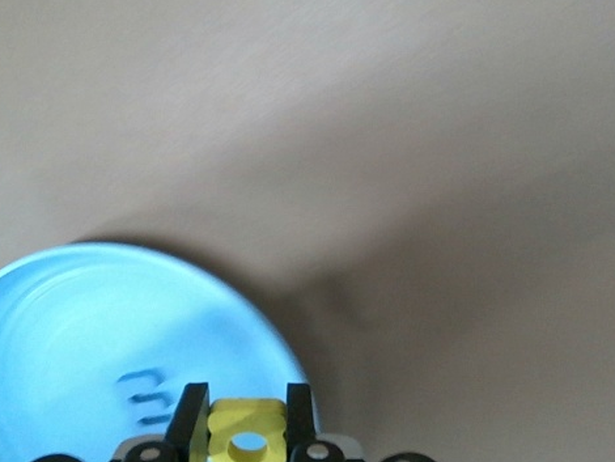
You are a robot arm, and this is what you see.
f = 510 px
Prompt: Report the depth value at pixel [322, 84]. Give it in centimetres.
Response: 22.6

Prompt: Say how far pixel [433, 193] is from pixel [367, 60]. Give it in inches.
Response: 2.6

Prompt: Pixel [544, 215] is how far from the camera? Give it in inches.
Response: 9.3

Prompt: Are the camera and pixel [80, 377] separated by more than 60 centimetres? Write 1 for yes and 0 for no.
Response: 0

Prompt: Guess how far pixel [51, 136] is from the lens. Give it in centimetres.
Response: 23.8

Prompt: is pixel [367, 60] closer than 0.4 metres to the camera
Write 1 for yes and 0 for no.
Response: 1

